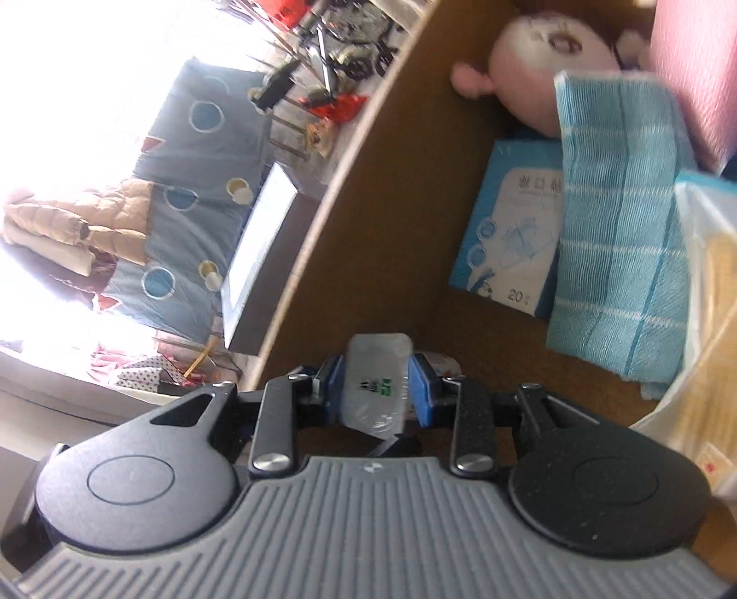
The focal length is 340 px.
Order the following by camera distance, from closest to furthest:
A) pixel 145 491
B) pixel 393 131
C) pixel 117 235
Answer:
pixel 145 491, pixel 393 131, pixel 117 235

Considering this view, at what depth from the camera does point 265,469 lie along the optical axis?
0.053m

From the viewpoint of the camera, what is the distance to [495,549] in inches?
1.36

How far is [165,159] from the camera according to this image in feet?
5.971

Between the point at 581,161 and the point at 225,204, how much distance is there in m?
2.298

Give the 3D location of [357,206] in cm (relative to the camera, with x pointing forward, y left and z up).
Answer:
(18.4, 0.7, 4.0)

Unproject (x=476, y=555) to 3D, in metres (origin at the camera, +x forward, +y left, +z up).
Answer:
(0.034, -0.014, -0.037)

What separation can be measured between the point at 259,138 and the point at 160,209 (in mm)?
812

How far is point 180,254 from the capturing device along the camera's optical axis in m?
2.029

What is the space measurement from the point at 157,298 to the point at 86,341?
71.8 centimetres

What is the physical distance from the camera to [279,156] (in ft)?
7.360

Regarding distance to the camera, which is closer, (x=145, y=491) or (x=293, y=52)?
(x=145, y=491)

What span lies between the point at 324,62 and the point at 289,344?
1681 mm

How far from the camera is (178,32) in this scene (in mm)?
1695

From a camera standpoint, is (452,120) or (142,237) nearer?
(452,120)

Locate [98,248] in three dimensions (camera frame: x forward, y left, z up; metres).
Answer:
(1.353, 1.394, 0.168)

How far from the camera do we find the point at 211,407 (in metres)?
0.074

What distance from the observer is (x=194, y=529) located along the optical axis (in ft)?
0.115

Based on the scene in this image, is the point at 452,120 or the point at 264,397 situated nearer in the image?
the point at 264,397

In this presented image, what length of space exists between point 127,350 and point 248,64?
7.476 feet

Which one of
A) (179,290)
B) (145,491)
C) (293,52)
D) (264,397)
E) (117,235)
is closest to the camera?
(145,491)

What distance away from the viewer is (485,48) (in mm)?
195

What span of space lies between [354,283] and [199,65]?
2403 mm
